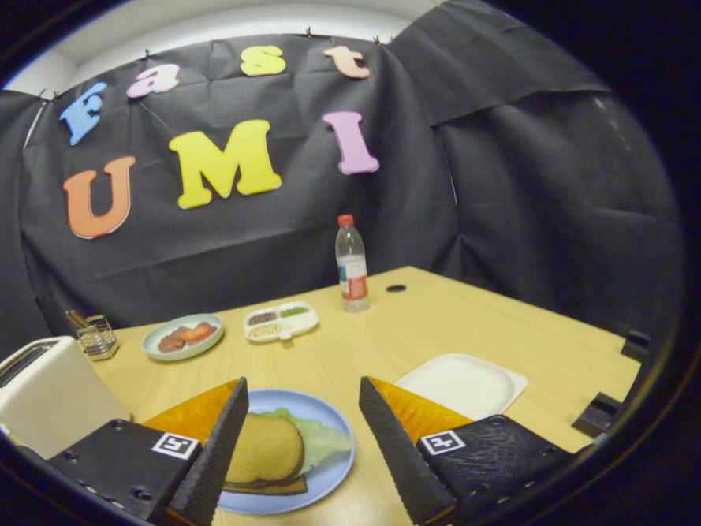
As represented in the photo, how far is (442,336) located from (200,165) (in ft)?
2.886

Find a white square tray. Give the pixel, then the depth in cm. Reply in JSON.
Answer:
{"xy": [462, 384], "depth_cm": 25.5}

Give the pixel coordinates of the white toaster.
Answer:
[43,390]

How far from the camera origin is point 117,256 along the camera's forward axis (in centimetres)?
57.7

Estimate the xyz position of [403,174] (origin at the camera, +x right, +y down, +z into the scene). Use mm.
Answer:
(221, -400, 943)

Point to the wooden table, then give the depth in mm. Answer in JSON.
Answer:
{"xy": [493, 320], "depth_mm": 409}

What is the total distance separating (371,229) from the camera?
94.8 centimetres

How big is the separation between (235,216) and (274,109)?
0.499m

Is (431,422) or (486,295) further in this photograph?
(486,295)

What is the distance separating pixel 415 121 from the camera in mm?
897

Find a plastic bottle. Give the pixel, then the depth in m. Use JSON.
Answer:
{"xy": [351, 265], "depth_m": 0.536}

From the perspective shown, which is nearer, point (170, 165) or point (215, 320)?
point (215, 320)

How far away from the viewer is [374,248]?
97.5 cm

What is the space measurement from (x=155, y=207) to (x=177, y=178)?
0.444ft

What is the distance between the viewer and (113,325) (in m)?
0.571

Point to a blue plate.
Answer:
[328, 475]

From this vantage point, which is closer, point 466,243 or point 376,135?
point 376,135

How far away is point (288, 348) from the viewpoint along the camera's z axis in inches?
16.66

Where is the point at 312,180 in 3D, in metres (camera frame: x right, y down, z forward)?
(-0.123, -0.331, 0.834)

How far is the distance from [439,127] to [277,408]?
118.7 cm

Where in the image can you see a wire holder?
[95,335]

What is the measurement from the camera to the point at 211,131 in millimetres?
672

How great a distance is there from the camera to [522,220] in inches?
29.32
